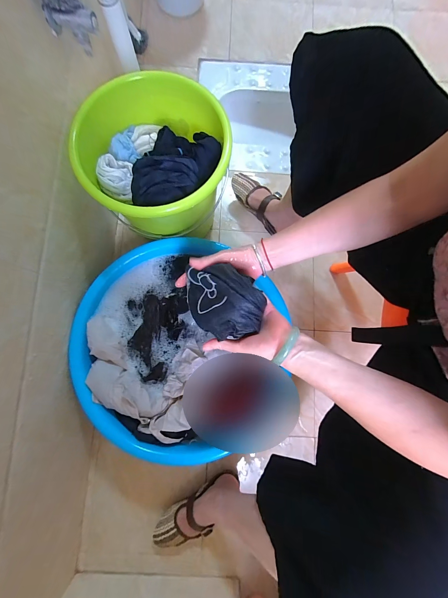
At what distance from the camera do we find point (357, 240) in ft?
1.207

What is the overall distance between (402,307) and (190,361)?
44.9 centimetres

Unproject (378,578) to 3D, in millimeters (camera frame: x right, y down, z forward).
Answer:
(219, 395, 353)

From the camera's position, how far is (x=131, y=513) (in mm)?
686

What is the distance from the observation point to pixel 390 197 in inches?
12.41

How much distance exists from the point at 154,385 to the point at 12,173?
1.552 feet

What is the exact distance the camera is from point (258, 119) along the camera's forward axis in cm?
96.3

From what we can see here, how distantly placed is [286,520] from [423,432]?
1.054 ft

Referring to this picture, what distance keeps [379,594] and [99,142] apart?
0.956 m

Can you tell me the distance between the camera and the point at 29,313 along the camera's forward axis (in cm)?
44.5

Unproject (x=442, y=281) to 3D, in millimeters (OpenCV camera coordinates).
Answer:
(220, -17, 251)

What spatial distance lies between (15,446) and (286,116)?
1222 mm

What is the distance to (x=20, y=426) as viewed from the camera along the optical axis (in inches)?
16.89

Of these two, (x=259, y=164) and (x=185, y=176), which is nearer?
(x=185, y=176)

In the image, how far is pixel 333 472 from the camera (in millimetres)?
557

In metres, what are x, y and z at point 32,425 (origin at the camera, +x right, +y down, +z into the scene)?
(-0.351, 0.231, 0.457)

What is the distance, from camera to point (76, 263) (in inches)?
22.61

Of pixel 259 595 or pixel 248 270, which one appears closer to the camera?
pixel 248 270

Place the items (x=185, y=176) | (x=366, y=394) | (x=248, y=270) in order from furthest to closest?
(x=185, y=176)
(x=248, y=270)
(x=366, y=394)

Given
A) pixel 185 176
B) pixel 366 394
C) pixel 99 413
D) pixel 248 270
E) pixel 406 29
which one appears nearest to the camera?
pixel 366 394

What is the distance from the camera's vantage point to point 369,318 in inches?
29.46

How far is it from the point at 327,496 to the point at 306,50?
30.16 inches

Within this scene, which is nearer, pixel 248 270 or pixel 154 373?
pixel 248 270
